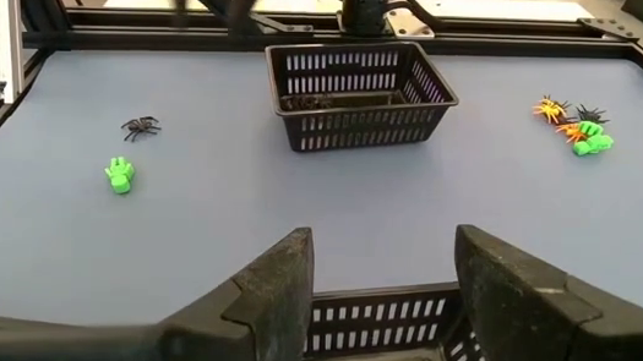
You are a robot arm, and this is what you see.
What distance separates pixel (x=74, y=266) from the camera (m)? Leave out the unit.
0.274
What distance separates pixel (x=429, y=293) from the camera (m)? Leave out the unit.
0.208
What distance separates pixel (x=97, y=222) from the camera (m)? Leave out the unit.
0.300
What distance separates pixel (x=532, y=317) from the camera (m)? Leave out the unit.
0.069
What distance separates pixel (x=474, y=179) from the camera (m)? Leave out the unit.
0.345
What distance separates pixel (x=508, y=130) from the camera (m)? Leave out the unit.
0.395
